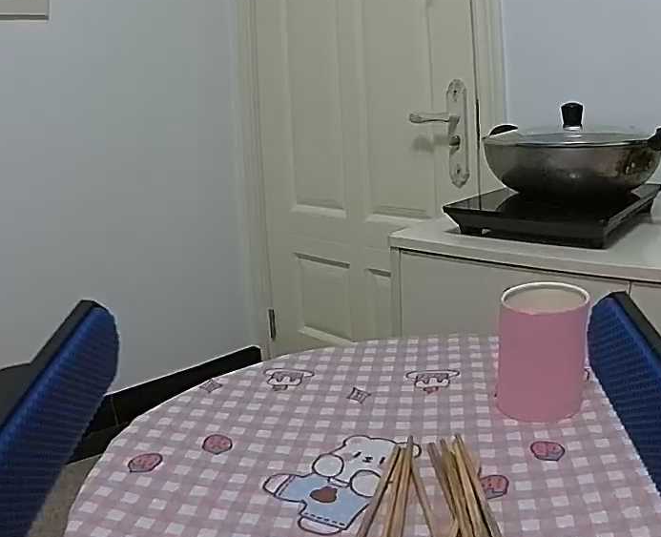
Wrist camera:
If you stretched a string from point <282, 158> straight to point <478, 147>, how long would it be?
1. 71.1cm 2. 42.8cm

1

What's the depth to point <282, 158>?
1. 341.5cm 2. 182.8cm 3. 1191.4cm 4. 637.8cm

2

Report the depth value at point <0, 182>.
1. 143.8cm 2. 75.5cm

1

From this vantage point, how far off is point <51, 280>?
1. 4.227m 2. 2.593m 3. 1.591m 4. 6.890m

3

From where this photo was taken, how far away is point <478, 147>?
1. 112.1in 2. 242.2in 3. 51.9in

3

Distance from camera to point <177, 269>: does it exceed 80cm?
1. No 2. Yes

2

